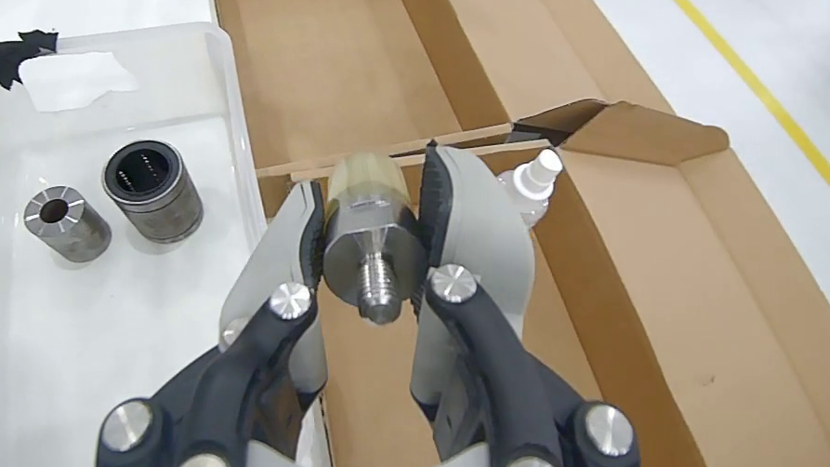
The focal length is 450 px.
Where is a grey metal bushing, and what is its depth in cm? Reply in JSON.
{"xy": [62, 221], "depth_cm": 29.0}
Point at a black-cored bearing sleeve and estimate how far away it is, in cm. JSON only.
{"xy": [152, 193], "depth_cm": 29.0}
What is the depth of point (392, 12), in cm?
49.8
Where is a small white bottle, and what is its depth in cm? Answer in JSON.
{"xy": [534, 173], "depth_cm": 26.3}
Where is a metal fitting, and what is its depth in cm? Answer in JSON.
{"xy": [363, 241], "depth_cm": 10.8}
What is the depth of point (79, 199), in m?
0.299
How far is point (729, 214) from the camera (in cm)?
43.3
